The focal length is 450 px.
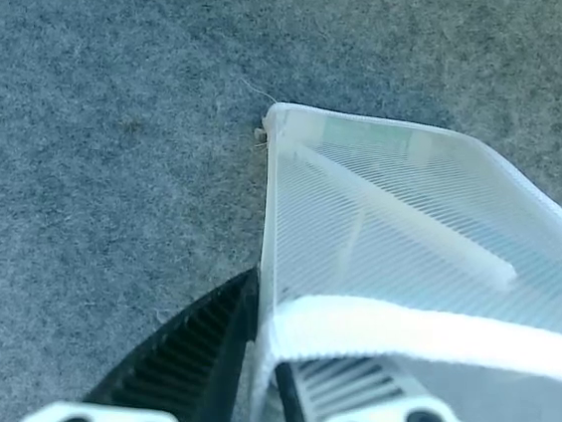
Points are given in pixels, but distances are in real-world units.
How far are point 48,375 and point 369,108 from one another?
9.62 inches

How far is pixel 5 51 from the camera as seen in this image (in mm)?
261

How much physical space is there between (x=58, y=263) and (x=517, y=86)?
0.292 m

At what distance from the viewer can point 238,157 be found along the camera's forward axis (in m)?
0.265

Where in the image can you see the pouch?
(403, 228)

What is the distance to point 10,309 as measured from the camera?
257 millimetres

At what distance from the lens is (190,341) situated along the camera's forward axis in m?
0.103

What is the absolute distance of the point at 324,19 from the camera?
0.886 ft

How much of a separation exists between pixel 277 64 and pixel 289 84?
0.046 ft

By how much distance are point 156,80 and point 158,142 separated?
3.7 cm

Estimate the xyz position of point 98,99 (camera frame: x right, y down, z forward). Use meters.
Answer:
(-0.106, -0.065, 0.263)

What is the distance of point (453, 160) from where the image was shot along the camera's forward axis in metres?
0.253

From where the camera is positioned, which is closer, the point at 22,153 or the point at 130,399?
the point at 130,399

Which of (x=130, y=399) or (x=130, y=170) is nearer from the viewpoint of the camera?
(x=130, y=399)

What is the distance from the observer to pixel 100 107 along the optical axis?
10.34 inches

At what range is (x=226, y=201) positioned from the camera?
0.264 meters

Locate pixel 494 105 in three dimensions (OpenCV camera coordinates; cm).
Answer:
(12.8, -6.4, 27.4)
